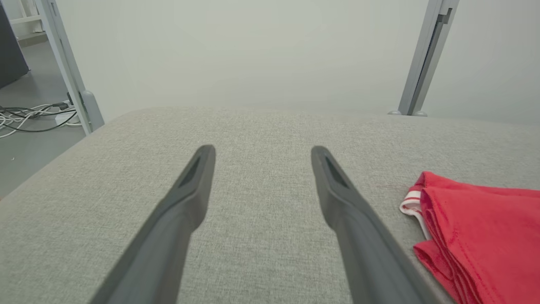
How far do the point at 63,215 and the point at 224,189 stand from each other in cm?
15.3

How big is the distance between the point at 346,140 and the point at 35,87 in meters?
2.011

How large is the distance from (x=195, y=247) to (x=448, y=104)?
0.753 meters

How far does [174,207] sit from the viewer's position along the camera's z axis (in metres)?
0.074

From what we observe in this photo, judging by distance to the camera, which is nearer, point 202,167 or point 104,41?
point 202,167

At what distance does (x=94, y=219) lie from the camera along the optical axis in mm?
233

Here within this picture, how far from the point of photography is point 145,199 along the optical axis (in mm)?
250

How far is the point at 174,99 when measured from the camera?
2.607ft

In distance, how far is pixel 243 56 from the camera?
68.2 cm

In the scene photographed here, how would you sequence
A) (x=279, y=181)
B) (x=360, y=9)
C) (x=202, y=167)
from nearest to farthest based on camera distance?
1. (x=202, y=167)
2. (x=279, y=181)
3. (x=360, y=9)

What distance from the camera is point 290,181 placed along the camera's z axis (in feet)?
0.873

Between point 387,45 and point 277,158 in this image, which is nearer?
point 277,158

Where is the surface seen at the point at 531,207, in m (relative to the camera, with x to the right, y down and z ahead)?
(0.200, 0.043, 0.188)

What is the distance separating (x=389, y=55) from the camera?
62.1 centimetres

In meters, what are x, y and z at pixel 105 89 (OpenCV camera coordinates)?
(-0.550, -0.207, 0.821)

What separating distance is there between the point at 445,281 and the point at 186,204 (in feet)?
0.613

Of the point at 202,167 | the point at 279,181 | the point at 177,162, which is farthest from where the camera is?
the point at 177,162

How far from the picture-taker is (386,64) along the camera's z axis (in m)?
0.635

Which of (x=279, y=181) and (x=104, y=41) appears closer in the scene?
(x=279, y=181)

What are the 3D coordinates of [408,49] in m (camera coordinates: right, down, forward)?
(0.344, -0.256, 0.606)

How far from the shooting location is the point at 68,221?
23.2 centimetres

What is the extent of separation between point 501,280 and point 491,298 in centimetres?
1.6

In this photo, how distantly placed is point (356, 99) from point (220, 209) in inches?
22.96
